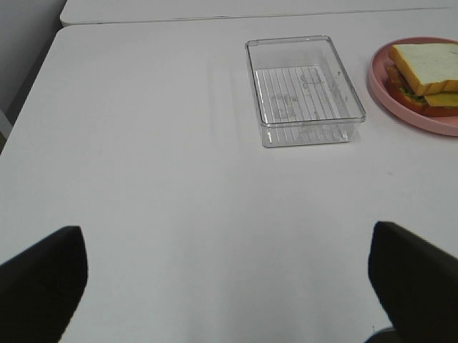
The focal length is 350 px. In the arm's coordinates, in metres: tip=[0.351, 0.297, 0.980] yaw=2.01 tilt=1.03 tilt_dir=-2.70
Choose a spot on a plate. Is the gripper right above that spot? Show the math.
Plate: at (444, 125)
Where the gripper would land: below the picture
Gap right in the picture: about 0.283 m
Gap up in the picture: about 0.265 m
Picture right, in the arm's axes = (cos(yaw), sin(yaw)) = (cos(2.01), sin(2.01)) = (-0.425, 0.905)
Picture up, in the arm's axes = (-sin(yaw), cos(yaw)) = (-0.905, -0.425)
Move = gap right * picture right + gap up * picture up = 0.283 * (-0.425, 0.905) + 0.265 * (-0.905, -0.425) = (-0.360, 0.143) m
New position = tip + move = (0.351, 0.297) + (-0.360, 0.143) = (-0.009, 0.440) m
Distance to move = sqrt((-0.360)^2 + 0.143^2) = 0.387 m
Lined up (within 0.02 m)? 0.387 >= 0.02, so no
